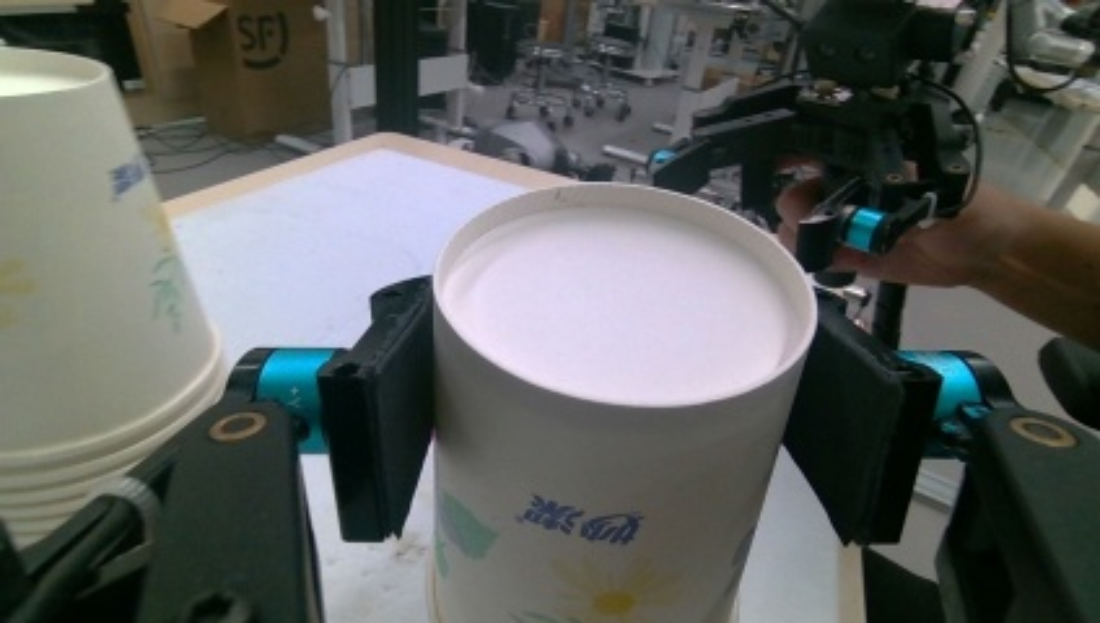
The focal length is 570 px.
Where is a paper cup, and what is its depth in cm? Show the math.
Location: (629, 312)
Opposite edges: (436, 402), (788, 405)
Size in the image = √((788 - 436)² + (405 - 402)²) = 352 px
Physical size ≈ 5.2 cm
Distance = focal length × physical size / size in the image = 570 × 5.2 / 352 = 8.4 cm
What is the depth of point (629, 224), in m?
0.11
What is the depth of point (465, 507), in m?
0.09
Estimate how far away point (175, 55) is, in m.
2.38
